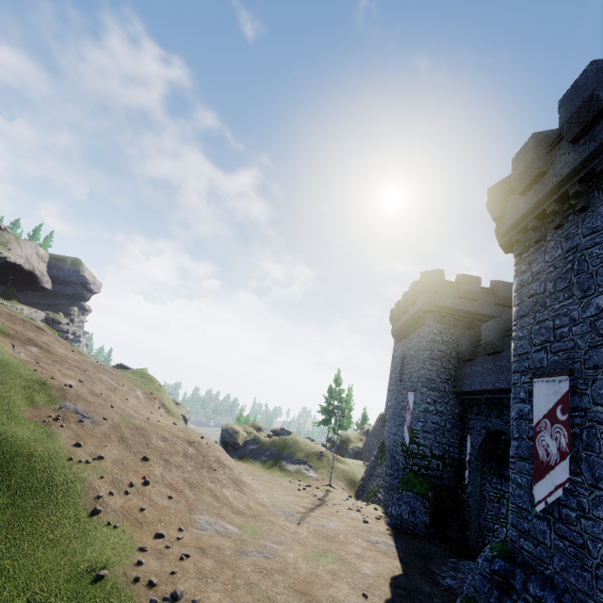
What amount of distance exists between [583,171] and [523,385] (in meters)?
7.12

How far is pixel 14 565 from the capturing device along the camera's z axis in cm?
800

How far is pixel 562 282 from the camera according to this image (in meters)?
9.77

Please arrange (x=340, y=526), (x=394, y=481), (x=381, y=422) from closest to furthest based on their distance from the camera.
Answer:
(x=340, y=526) → (x=394, y=481) → (x=381, y=422)

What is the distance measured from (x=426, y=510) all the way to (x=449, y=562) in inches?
129

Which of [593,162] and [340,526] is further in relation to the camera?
[340,526]

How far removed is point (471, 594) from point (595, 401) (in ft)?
24.0

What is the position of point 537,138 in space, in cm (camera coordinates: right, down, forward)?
(888, -611, 1134)

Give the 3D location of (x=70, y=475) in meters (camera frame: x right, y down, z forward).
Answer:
(-8.86, 6.66, 11.55)

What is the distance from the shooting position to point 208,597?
8.35 meters

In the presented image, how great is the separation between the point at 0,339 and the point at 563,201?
31.3m

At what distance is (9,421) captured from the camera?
13.1m

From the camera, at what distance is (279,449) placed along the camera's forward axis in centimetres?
3183

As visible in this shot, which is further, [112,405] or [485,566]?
[112,405]

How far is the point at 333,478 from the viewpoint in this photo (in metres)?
27.9

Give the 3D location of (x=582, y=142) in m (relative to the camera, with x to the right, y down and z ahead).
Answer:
(8.81, -4.97, 9.45)

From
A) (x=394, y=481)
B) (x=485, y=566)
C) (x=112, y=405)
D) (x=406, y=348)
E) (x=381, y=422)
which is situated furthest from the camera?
(x=381, y=422)

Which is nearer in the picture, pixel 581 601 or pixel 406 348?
pixel 581 601

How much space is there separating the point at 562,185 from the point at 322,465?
28.2 m

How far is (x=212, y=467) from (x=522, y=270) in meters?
18.2

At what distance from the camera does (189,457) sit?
55.6 ft

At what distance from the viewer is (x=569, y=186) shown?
384 inches

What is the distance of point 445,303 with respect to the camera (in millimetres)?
22406
